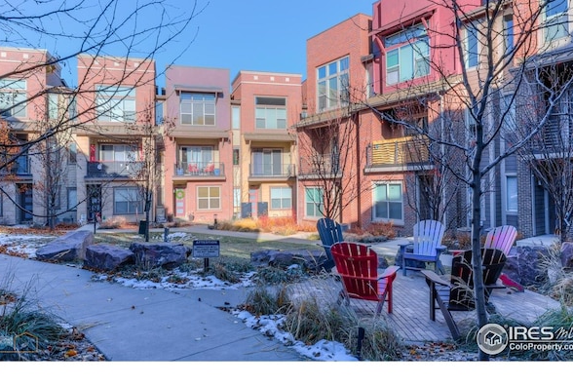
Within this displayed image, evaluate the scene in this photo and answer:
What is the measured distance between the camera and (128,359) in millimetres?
3770

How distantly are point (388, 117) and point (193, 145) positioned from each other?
2913 centimetres

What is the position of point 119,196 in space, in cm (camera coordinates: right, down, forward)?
(-1212, 28, 2902)

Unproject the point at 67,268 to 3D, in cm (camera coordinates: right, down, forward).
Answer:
(-461, 160, 842)

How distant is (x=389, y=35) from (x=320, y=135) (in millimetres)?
6094

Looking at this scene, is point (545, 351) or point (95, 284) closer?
point (545, 351)

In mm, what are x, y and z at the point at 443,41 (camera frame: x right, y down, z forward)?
(6568, -6303, 16790)

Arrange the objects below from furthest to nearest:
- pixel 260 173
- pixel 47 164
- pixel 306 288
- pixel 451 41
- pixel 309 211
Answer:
pixel 260 173 → pixel 309 211 → pixel 47 164 → pixel 451 41 → pixel 306 288

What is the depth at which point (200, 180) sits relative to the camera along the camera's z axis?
3103cm

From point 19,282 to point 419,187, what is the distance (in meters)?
13.5

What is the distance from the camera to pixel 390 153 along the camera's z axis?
65.0 feet

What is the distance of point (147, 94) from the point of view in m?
28.5

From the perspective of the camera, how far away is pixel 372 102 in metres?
19.1

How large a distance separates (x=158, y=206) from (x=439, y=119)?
74.8 ft

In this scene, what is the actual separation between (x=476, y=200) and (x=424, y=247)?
231 inches

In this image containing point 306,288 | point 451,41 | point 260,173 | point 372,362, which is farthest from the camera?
point 260,173

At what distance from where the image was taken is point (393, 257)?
453 inches

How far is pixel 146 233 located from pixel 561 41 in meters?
16.2

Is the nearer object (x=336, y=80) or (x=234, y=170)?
(x=336, y=80)

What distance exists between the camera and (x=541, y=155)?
1032cm

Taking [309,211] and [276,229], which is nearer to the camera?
[276,229]

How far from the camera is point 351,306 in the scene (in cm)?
535

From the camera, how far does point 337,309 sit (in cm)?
453
